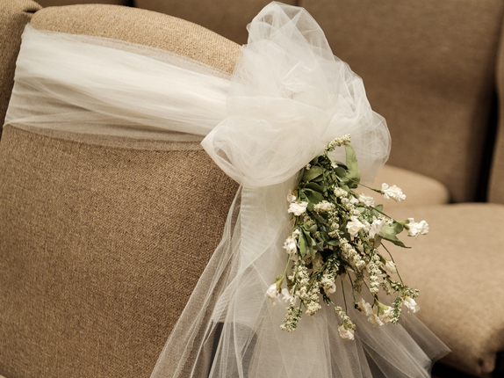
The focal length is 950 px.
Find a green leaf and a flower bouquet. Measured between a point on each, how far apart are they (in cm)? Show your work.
Green leaf: at (352, 167), depth: about 135.0 cm
Flower bouquet: at (342, 245), depth: about 128.8 cm
Offset in the image plane: about 11.1 cm
Depth offset = 135.0 - 128.8 = 6.2 cm
Total distance = sqrt(offset in the image plane^2 + depth offset^2) = sqrt(11.1^2 + 6.2^2) = 12.7 cm
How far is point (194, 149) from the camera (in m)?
1.418
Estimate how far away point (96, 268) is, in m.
1.490
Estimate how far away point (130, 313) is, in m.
1.462
